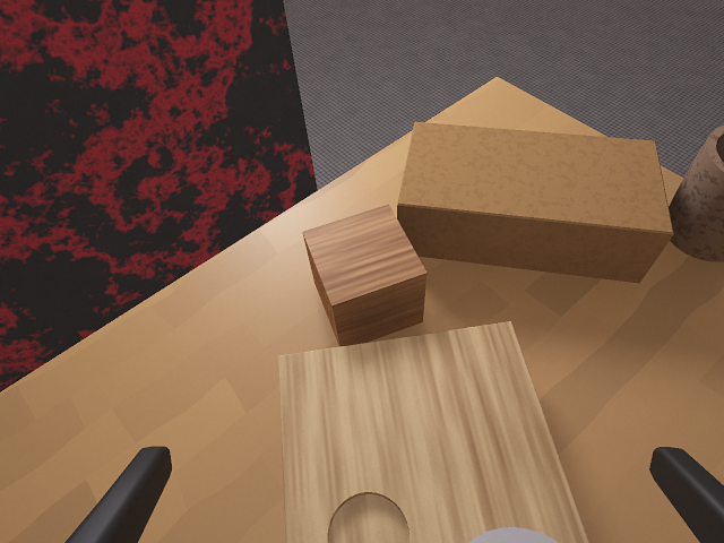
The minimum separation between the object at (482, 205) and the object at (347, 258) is 0.5 centimeters.
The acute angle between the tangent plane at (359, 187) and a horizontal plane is 0°.
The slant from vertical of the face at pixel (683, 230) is 4°.
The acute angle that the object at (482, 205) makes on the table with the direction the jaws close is 11°.
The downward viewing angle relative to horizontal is 55°.
